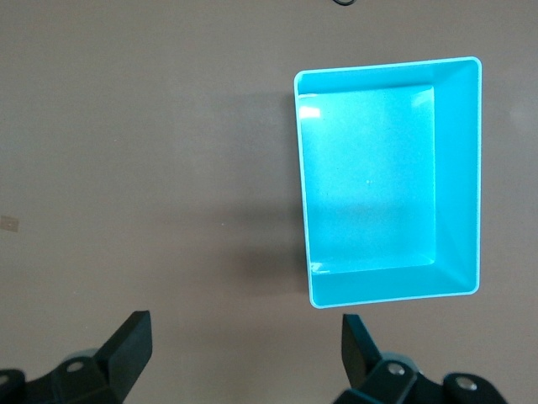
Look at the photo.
For the fingertips to meet the blue box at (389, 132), what sideways, vertical and forward/back shift is required? A rough figure will do. Answer in a sentence.
=> From the current fingertip position, the blue box is reached by moving 21 centimeters to the right, 13 centimeters up and 37 centimeters forward.
